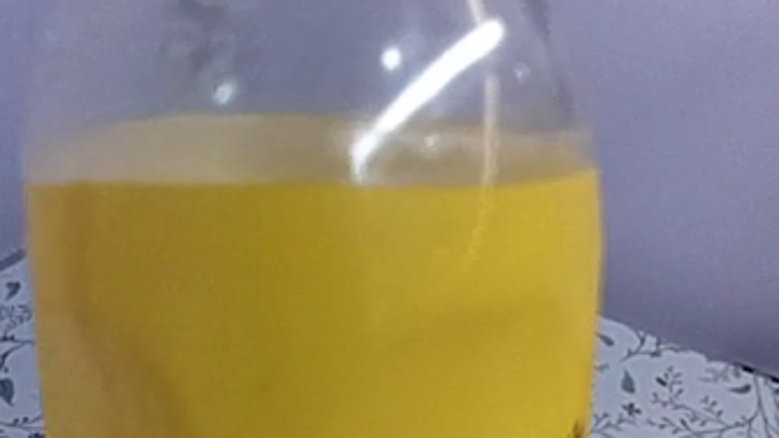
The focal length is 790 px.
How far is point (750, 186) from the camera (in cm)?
63.7
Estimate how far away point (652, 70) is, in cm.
62.9
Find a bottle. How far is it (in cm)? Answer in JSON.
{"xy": [311, 177], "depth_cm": 4.0}
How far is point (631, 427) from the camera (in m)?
0.56
